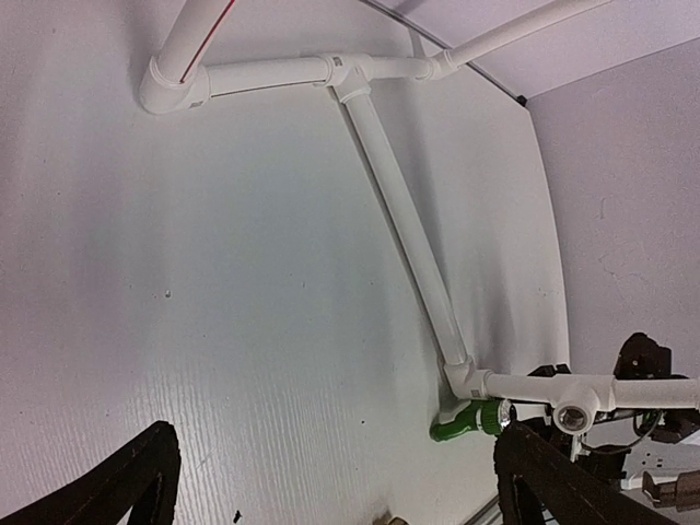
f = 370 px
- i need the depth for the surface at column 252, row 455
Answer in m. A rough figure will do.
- 0.24 m.
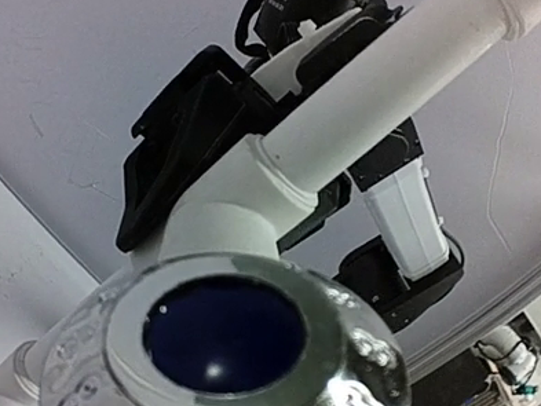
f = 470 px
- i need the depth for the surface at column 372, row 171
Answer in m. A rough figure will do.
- 0.33 m.
